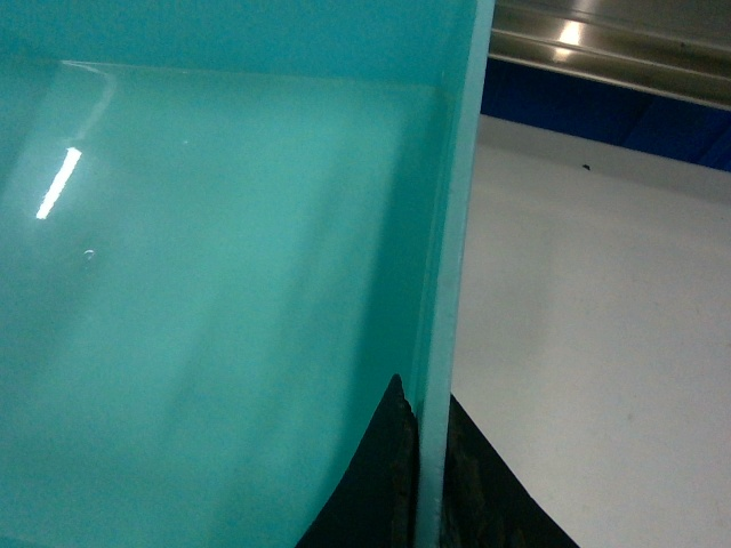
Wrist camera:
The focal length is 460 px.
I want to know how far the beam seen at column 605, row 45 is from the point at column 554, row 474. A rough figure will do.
26 centimetres

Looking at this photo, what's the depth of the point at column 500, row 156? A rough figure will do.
36 centimetres

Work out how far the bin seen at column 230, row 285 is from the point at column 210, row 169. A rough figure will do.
6 centimetres

